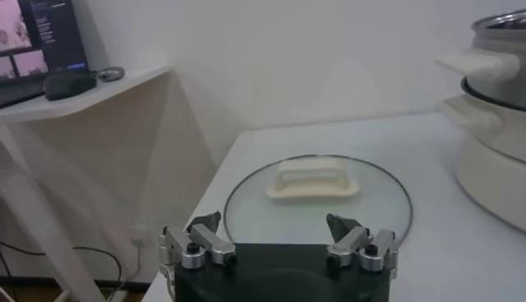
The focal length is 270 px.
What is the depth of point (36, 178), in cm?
104.7
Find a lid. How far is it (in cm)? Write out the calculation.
Location: (264, 219)
Endpoints: (228, 199), (409, 199)
Span in pixels = 409 - 228 = 181 px
Actual span ≈ 28.6 cm
Distance from the camera = focal length * actual span / span in pixels = 270 * 28.6 / 181 = 42.7 cm
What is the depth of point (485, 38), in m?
0.288
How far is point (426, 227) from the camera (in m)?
0.348
